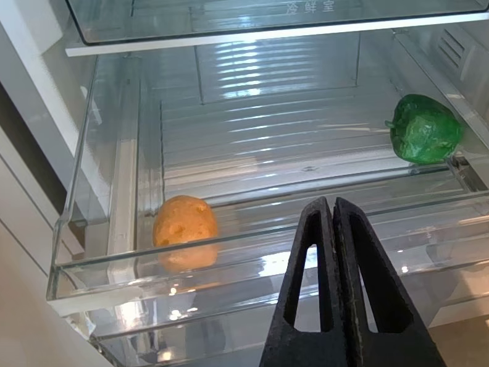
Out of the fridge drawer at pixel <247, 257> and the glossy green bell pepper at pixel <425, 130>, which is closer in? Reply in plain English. Between the fridge drawer at pixel <247, 257> and the glossy green bell pepper at pixel <425, 130>, the lens is nearest to the fridge drawer.
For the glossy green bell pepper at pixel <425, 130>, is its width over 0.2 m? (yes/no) No
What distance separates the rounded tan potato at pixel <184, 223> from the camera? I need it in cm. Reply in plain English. The depth of the rounded tan potato at pixel <184, 223> is 36.2 cm.
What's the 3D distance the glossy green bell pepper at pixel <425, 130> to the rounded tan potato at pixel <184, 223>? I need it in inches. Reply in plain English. Taking depth into account, the glossy green bell pepper at pixel <425, 130> and the rounded tan potato at pixel <184, 223> are 11.3 in apart.
